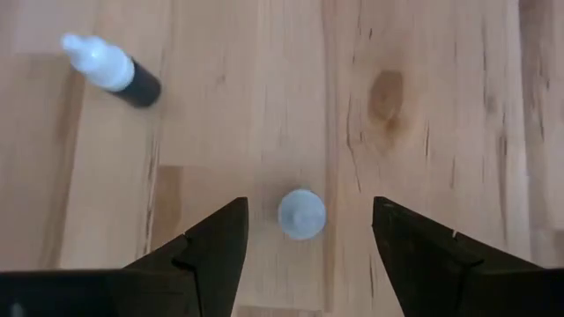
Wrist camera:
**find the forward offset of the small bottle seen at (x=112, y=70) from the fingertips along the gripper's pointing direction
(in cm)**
About 2.1 cm.

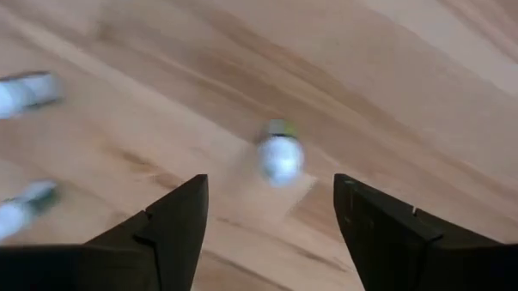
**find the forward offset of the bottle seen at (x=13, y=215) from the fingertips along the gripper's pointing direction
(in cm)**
About 3.8 cm.

